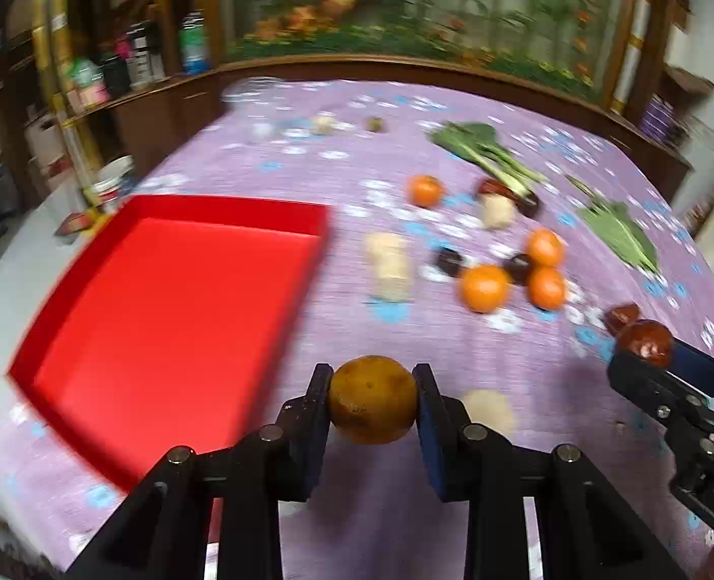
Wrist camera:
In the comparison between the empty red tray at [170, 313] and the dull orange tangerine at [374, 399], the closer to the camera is the dull orange tangerine.
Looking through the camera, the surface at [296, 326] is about 20.0 centimeters away.
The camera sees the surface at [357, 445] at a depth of 15.6 centimeters.
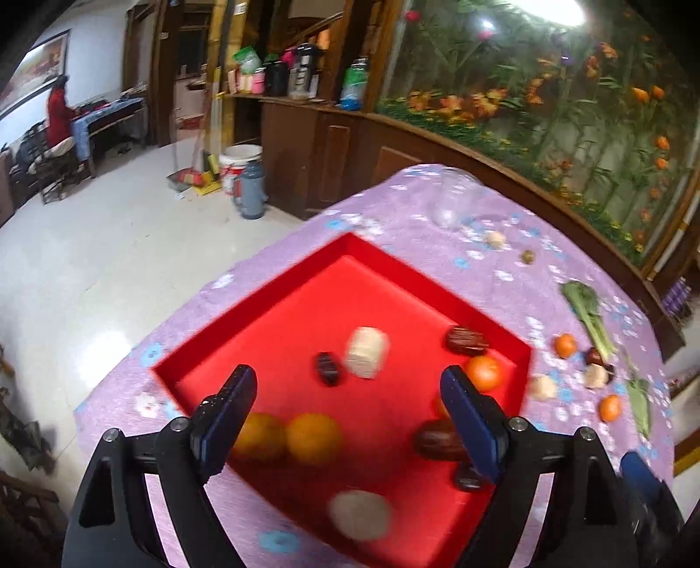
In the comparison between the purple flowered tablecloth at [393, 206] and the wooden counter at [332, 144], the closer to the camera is the purple flowered tablecloth.
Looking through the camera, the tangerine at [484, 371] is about 20.3 centimeters away.
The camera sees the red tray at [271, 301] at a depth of 22.9 centimeters.
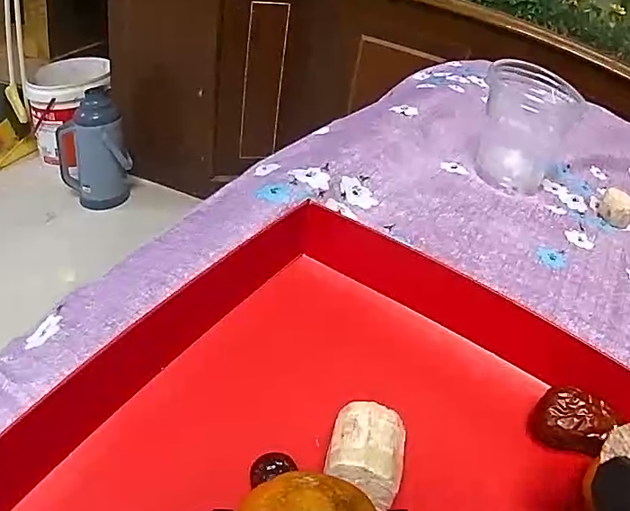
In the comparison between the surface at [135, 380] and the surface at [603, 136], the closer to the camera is the surface at [135, 380].
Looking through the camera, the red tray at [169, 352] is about 22.0 centimeters away.
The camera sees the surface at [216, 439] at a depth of 19.7 centimeters.
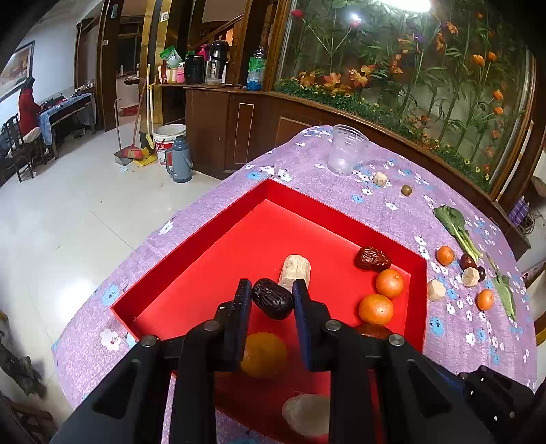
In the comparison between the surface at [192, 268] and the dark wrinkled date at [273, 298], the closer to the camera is the dark wrinkled date at [273, 298].
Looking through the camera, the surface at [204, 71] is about 121.0 centimeters away.
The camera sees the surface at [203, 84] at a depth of 117.6 centimeters.
